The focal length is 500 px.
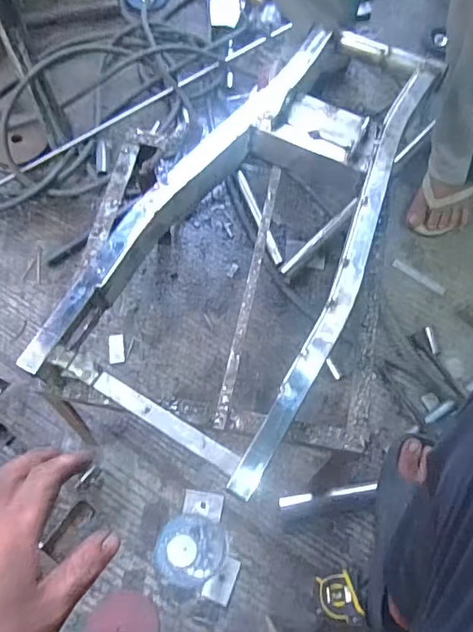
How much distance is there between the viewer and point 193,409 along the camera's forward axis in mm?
545

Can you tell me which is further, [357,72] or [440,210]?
[357,72]

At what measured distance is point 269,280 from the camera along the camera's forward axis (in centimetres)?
90.7

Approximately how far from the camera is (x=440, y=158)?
2.929ft

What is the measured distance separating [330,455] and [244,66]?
0.850 metres

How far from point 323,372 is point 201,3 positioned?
92.6 centimetres

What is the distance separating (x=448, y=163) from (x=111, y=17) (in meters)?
0.816

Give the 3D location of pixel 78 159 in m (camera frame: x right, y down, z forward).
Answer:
(-0.316, -0.313, 1.006)

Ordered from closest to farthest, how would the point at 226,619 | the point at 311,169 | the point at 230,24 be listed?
the point at 226,619 < the point at 311,169 < the point at 230,24

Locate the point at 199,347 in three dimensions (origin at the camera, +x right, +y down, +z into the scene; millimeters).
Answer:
(-66, 55, 881)

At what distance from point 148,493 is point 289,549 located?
0.766 ft

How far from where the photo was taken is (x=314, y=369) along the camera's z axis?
502mm

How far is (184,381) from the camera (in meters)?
0.854

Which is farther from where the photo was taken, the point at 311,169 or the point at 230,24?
the point at 230,24

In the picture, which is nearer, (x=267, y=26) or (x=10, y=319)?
(x=10, y=319)

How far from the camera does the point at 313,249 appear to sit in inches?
36.16

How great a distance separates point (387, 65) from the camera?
0.697 m

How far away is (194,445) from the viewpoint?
521 millimetres

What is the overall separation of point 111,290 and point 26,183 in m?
0.545

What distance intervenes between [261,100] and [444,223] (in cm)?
48.3

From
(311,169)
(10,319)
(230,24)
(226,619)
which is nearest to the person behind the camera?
(226,619)

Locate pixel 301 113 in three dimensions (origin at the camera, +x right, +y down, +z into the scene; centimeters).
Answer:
(8.3, -25.5, 62.9)

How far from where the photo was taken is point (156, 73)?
109.0 cm
